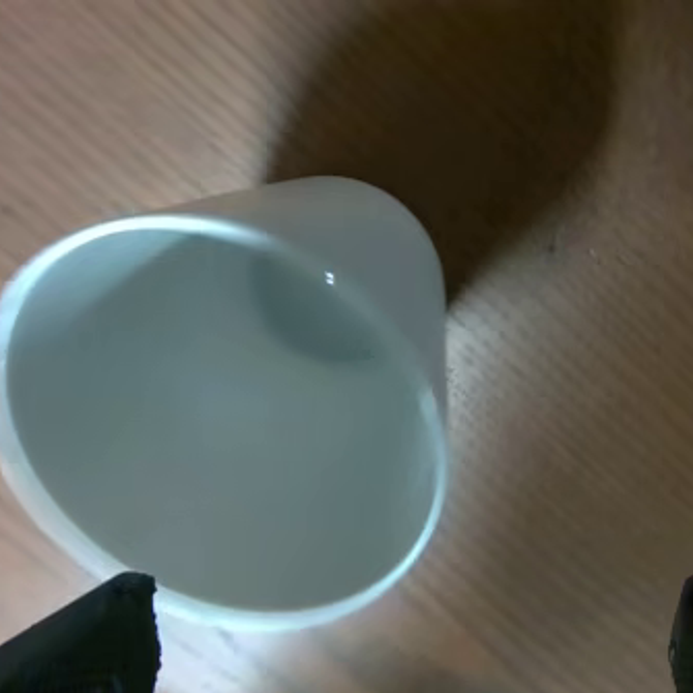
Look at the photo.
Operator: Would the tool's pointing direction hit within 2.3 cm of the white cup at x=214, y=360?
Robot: nope
